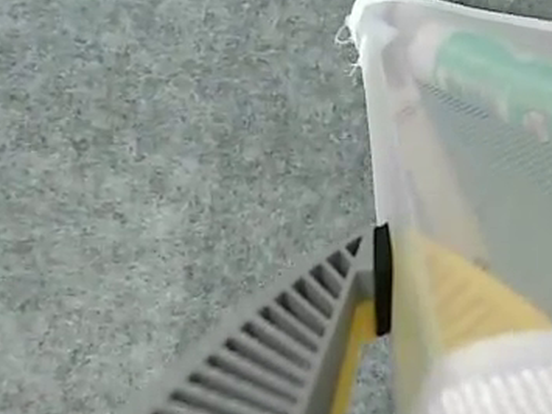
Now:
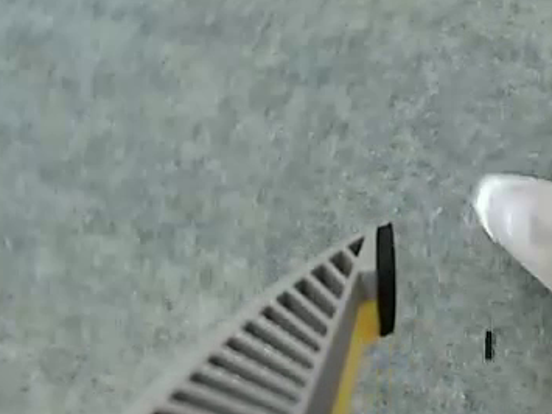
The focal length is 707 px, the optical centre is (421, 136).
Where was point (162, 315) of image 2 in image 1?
[117, 228]
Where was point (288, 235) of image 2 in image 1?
[238, 126]
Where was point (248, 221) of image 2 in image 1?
[192, 115]
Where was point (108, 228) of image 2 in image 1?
[37, 141]
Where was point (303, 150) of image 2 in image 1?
[242, 26]
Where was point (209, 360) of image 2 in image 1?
on the gripper
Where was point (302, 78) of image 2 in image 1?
out of view
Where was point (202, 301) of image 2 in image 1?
[157, 210]
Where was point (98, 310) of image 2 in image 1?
[46, 230]
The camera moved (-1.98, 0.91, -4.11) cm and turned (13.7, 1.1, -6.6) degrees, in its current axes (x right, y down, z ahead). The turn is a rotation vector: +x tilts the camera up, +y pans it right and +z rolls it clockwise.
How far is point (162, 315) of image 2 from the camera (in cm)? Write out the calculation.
In image 1: (117, 228)
Lens distortion: small
Corrected for the turn = (117, 228) rotated by (-13.7, -1.1, 6.6) degrees = (64, 370)
Disparity in x = 64 − 162 = -98 px
Pixels from centre = 64 − 421 = -357 px
Depth = (focal length × move right − pixels from centre × move ahead) / disparity = (707 × (-1.98) − (-357) × (-4.11)) / (-98) = (-1399.86 − 1467.27) / (-98) = -2867.13 / (-98) = 29.3 cm
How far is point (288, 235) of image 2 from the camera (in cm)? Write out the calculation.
In image 1: (238, 126)
Lens distortion: small
Corrected for the turn = (238, 126) rotated by (-13.7, -1.1, 6.6) degrees = (212, 275)
Disparity in x = 212 − 288 = -76 px
Pixels from centre = 212 − 421 = -209 px
Depth = (focal length × move right − pixels from centre × move ahead) / disparity = (707 × (-1.98) − (-209) × (-4.11)) / (-76) = (-1399.86 − 858.99) / (-76) = -2258.85 / (-76) = 29.7 cm
